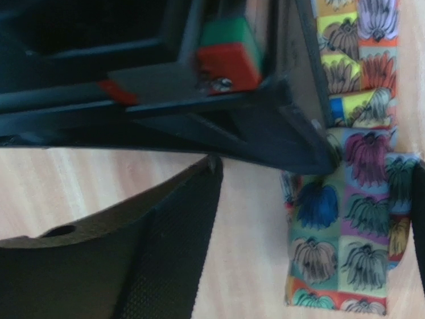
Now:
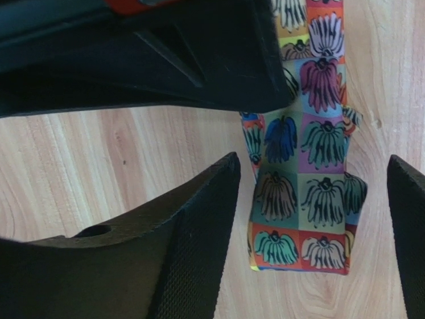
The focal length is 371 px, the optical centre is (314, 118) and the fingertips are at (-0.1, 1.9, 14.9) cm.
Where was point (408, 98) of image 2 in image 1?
out of view
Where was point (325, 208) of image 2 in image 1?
[366, 272]
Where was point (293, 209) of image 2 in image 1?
[333, 271]
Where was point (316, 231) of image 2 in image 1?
[355, 293]
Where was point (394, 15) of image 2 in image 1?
out of view
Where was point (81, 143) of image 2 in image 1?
[90, 177]
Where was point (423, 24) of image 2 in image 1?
out of view
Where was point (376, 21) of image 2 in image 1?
out of view
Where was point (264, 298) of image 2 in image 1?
out of view
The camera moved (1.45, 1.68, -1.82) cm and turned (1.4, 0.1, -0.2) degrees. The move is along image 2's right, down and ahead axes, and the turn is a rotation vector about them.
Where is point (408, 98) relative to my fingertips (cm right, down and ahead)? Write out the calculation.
Match in image 1: out of view, so can't triangulate
Estimated depth ≈ 16.5 cm
Right of the camera = (x - centre x) * depth / focal length = (408 - 314) * 16.5 / 371 = 4.2 cm
Down from the camera = (y - centre y) * depth / focal length = (98 - 118) * 16.5 / 371 = -0.9 cm
From the fingertips = (right, down, depth) - fingertips = (4.2, -0.9, 16.5) - (-0.1, 1.9, 14.9) = (4.3, -2.8, 1.6) cm
If I closed now, would that point be between the fingertips? no
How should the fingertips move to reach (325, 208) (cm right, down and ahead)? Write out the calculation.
Match in image 1: (366, 272)
Lens distortion: small
Corrected for the turn = (366, 272) rotated by (-1.4, -0.1, 0.2) degrees = (365, 283)
Shift in y = 283 - 208 = 75 px
Pixels from centre = 283 - 118 = 165 px
Depth = (focal length * move down - pixels from centre * move ahead) / shift = (371 * 1.68 - 165 * (-1.82)) / 75 = (623.28 - (-300.3)) / 75 = 923.58 / 75 = 12.3 cm
Right of the camera = (x - centre x) * depth / focal length = (325 - 314) * 12.3 / 371 = 0.4 cm
Down from the camera = (y - centre y) * depth / focal length = (208 - 118) * 12.3 / 371 = 3.0 cm
From the fingertips = (right, down, depth) - fingertips = (0.4, 3.0, 12.3) - (-0.1, 1.9, 14.9) = (0.5, 1.1, -2.6) cm
If I closed now, would that point be between the fingertips? maybe
